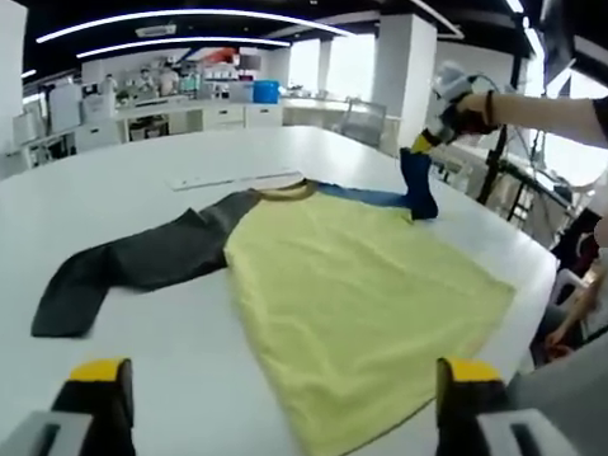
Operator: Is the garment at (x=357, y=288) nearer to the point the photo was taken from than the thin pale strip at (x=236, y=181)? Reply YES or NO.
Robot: YES
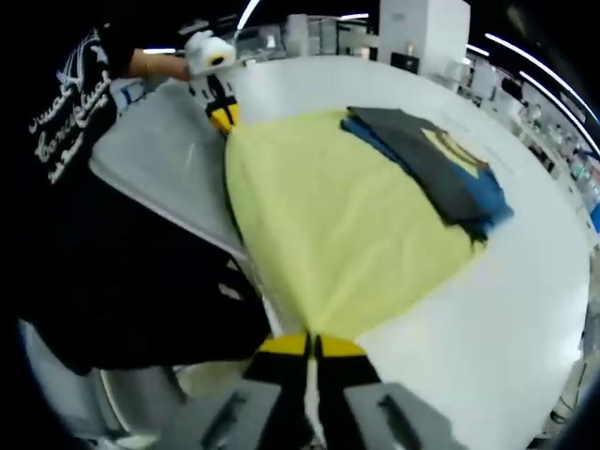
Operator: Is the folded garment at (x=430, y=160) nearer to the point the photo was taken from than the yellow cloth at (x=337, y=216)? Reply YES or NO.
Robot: NO
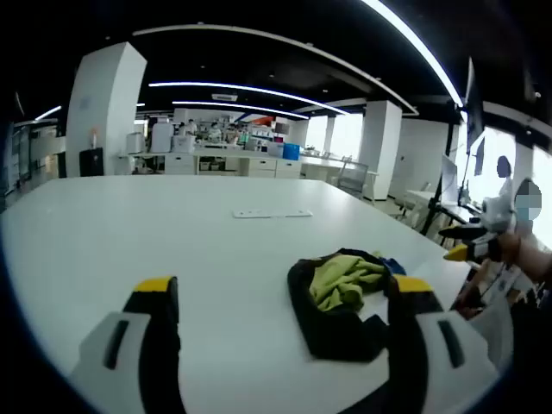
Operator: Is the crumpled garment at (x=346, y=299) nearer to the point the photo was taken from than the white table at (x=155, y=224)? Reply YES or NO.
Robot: YES
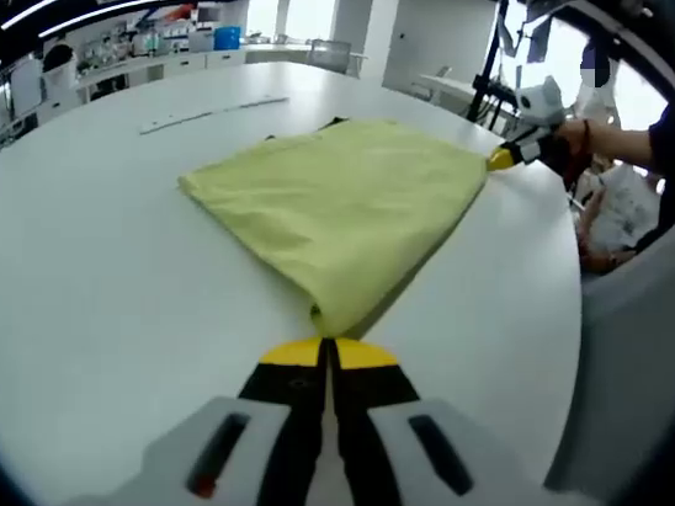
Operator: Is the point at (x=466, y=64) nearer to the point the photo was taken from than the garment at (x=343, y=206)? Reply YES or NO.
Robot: NO
